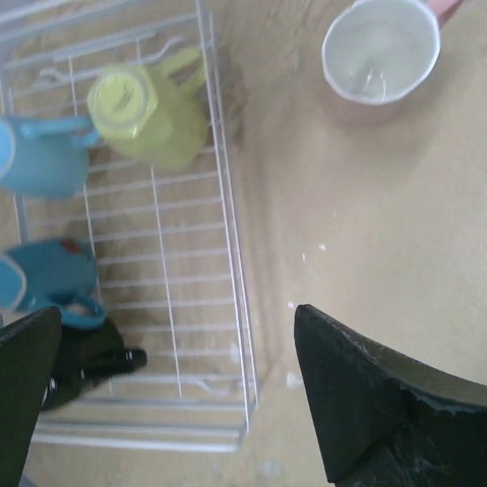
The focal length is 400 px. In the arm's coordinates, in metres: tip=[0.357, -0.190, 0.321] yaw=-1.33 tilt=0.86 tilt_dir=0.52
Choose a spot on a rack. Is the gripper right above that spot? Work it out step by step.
Rack: pixel (160, 231)
Spot straight below the gripper: (273, 266)
Offset right in the picture ≈ -0.131 m
Offset up in the picture ≈ 0.039 m
Picture right, in the arm's axes = (cos(yaw), sin(yaw)) = (cos(-1.33), sin(-1.33)) = (0.238, -0.971)
Picture up, in the arm's axes = (-sin(yaw), cos(yaw)) = (0.971, 0.238)
Move = offset right * picture right + offset up * picture up = -0.131 * (0.238, -0.971) + 0.039 * (0.971, 0.238) = (0.007, 0.136) m
New position = tip + move = (0.357, -0.190) + (0.007, 0.136) = (0.364, -0.054) m
Length of the move = sqrt(0.007^2 + 0.136^2) = 0.136 m
Lined up (within 0.02 m)? 0.136 >= 0.02, so no
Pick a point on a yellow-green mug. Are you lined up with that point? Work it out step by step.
Yellow-green mug: pixel (148, 117)
Spot straight below the gripper: (273, 266)
Offset right in the picture ≈ -0.076 m
Offset up in the picture ≈ 0.124 m
Picture right, in the arm's axes = (cos(yaw), sin(yaw)) = (cos(-1.33), sin(-1.33)) = (0.238, -0.971)
Picture up, in the arm's axes = (-sin(yaw), cos(yaw)) = (0.971, 0.238)
Move = offset right * picture right + offset up * picture up = -0.076 * (0.238, -0.971) + 0.124 * (0.971, 0.238) = (0.102, 0.103) m
New position = tip + move = (0.357, -0.190) + (0.102, 0.103) = (0.459, -0.087) m
Length of the move = sqrt(0.102^2 + 0.103^2) = 0.145 m
Lined up (within 0.02 m)? 0.145 >= 0.02, so no
